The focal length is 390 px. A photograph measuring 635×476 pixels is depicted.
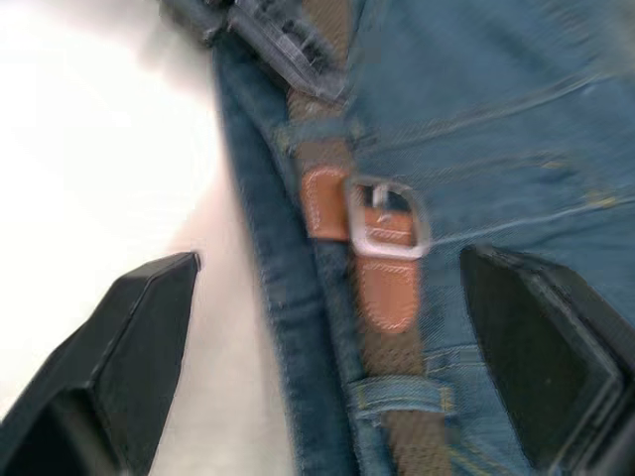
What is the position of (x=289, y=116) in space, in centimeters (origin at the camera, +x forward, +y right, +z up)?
(20.3, -1.6, 6.2)

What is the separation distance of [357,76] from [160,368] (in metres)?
0.198

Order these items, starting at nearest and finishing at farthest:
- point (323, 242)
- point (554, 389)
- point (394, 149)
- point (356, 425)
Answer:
1. point (554, 389)
2. point (356, 425)
3. point (323, 242)
4. point (394, 149)

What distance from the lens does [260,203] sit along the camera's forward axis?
0.193m

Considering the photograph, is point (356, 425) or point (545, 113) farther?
point (545, 113)

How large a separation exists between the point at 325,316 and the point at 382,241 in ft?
0.135

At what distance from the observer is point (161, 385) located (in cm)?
7.6

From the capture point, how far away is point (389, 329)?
16.0 cm

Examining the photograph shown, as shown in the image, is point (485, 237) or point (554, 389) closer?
point (554, 389)

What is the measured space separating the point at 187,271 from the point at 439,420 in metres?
0.111

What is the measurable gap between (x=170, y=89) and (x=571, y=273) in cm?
22.0

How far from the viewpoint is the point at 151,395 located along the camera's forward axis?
0.072 m

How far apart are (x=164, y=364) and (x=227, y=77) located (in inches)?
7.03

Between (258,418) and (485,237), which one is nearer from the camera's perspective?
(258,418)

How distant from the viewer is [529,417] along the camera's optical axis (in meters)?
0.071

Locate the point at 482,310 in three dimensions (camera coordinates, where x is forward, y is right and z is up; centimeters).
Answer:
(9.0, 3.8, -1.8)

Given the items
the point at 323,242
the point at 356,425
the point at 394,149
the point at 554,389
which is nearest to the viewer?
the point at 554,389

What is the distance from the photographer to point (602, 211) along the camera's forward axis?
8.28 inches

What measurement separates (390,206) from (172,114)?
5.18 inches

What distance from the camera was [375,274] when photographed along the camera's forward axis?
0.167 m

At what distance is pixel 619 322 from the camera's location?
6.0 centimetres

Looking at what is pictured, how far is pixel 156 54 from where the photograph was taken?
0.755 ft

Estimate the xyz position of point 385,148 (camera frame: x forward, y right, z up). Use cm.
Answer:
(21.2, 3.6, 4.7)
